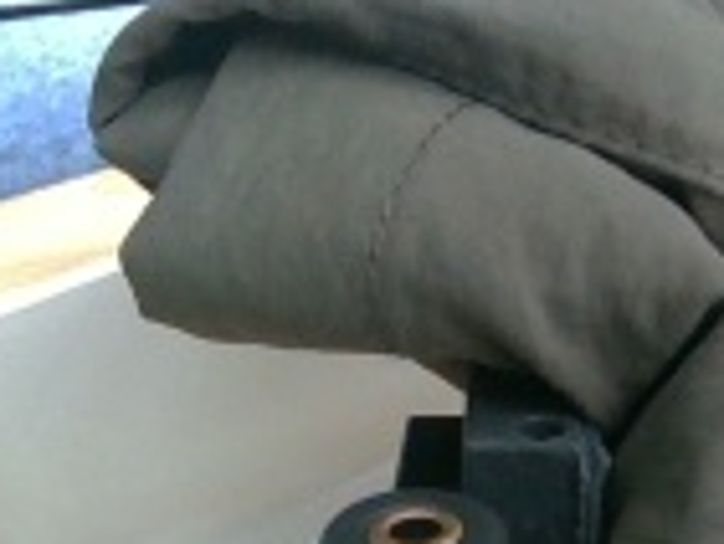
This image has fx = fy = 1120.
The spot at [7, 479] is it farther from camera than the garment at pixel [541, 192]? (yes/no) yes
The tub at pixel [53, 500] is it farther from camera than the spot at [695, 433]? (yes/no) yes
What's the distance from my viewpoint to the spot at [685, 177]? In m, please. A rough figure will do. 0.09m
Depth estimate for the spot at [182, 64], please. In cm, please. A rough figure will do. 10cm
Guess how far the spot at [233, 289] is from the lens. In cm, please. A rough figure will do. 9cm
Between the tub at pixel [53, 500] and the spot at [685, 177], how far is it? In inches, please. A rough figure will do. 8in
